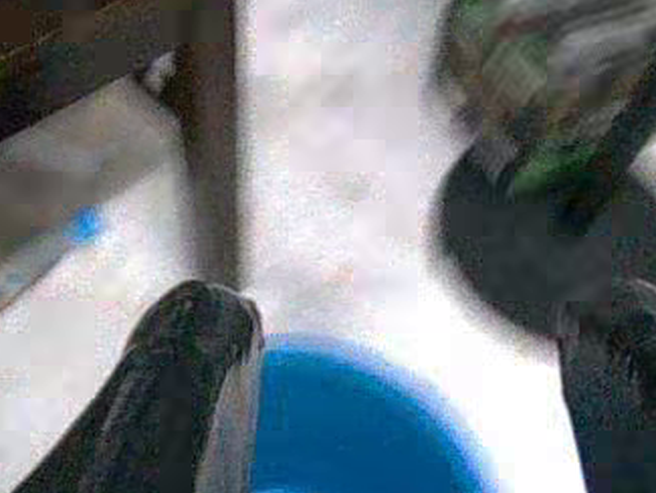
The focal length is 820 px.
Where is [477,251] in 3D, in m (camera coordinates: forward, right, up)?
(0.829, 0.152, -0.006)

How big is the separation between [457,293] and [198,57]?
0.415 m

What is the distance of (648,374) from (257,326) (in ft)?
0.164

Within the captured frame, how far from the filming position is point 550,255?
82.5cm

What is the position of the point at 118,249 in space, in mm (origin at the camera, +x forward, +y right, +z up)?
(850, -216, -4)

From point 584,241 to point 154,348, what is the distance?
0.804 m

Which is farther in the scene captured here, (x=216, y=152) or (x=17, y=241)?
(x=17, y=241)

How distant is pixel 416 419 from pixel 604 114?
461 millimetres

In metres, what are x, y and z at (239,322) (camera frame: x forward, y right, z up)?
(0.089, -0.010, -0.008)

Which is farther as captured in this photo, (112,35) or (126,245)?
(126,245)

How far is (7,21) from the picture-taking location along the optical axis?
38.4 centimetres

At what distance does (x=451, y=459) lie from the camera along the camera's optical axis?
50.1cm

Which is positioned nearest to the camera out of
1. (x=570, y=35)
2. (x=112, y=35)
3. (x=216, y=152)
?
(x=112, y=35)

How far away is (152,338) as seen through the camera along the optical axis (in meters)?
0.082

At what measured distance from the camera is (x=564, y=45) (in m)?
0.790

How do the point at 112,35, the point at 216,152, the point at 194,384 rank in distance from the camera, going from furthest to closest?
the point at 216,152 > the point at 112,35 > the point at 194,384

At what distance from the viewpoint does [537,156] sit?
0.849 m

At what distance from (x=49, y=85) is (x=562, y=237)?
56.7 cm

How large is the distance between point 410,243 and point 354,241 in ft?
0.192

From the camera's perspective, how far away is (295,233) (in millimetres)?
848

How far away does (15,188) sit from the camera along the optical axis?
0.859 metres

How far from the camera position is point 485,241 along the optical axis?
0.833m

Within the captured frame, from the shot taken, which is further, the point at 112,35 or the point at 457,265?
the point at 457,265
